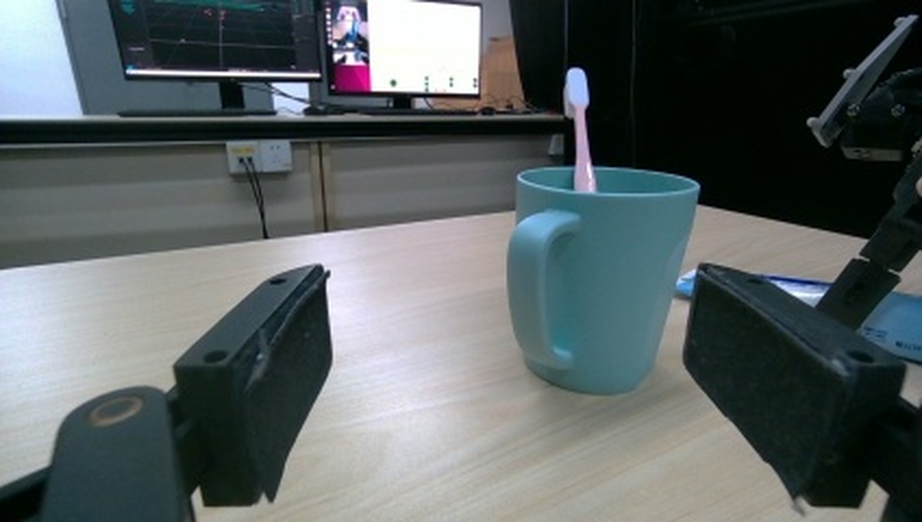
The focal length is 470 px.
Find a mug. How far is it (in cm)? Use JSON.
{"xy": [596, 244], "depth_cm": 19.8}
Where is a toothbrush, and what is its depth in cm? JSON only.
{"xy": [575, 90], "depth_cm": 28.0}
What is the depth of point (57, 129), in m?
0.912
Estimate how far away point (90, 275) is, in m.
0.384
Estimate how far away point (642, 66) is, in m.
1.388
